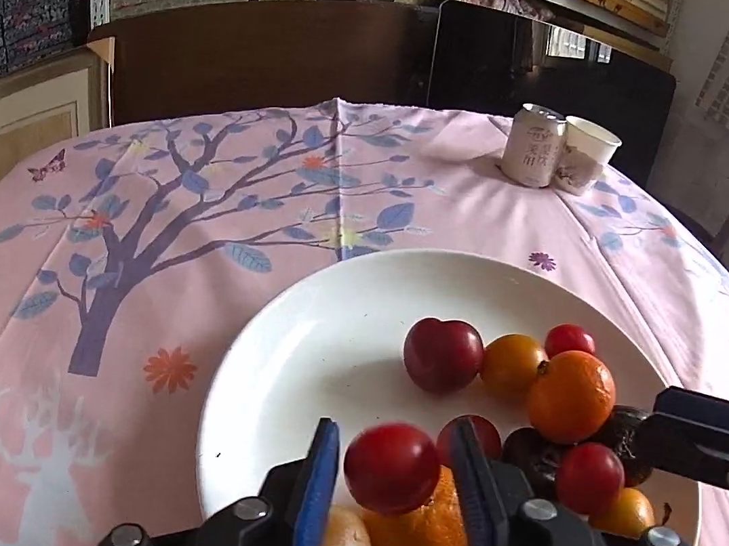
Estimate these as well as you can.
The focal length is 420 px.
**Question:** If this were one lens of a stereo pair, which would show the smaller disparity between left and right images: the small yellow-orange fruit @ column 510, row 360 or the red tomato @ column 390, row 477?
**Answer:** The small yellow-orange fruit

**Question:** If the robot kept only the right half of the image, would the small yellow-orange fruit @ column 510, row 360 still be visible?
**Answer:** Yes

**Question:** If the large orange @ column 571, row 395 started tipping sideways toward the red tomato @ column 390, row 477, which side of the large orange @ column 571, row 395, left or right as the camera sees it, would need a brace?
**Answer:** Left

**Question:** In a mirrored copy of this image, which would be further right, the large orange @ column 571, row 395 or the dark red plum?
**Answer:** The dark red plum

